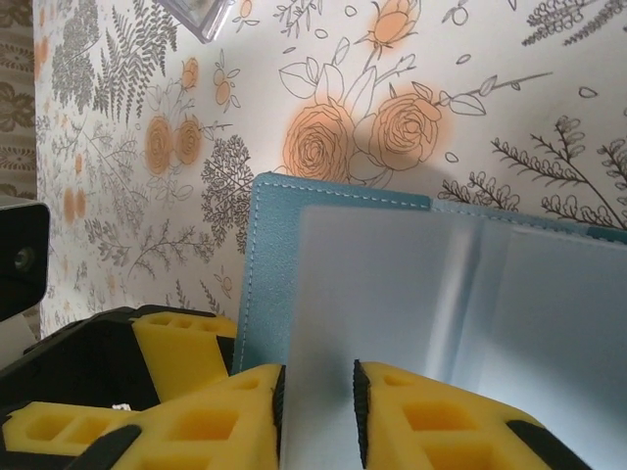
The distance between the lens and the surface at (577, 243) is 9.3 cm.
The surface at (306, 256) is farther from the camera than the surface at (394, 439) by 4.0 cm.
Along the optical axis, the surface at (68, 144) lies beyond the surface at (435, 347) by 29.1 cm.
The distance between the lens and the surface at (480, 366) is 10.5 cm.
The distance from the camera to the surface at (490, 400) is 7.0 cm.
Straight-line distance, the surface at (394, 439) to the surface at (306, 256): 5.0 cm.
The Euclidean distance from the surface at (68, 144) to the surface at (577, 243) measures 45.7 cm.
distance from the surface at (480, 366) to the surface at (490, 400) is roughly 3.9 cm
